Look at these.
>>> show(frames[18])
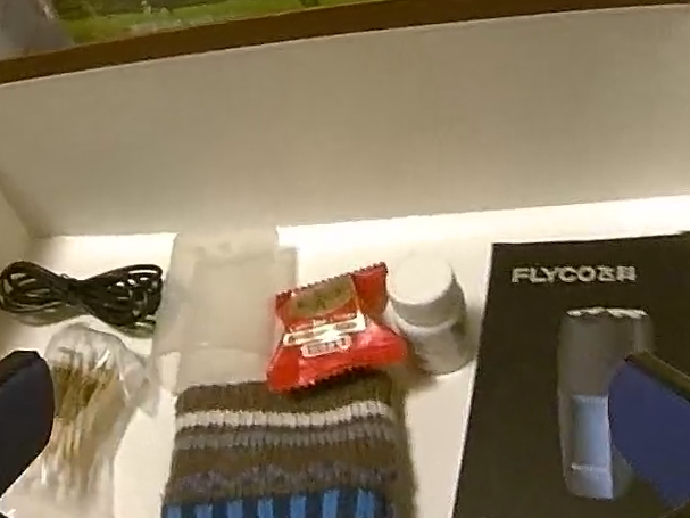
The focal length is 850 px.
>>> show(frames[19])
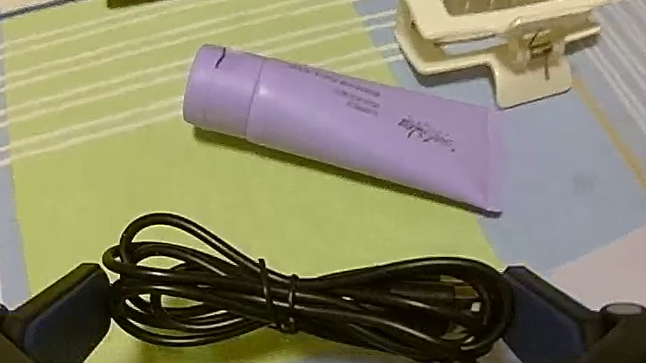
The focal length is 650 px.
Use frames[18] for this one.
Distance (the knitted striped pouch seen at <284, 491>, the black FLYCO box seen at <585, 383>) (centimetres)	11
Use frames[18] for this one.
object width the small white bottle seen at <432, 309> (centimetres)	3
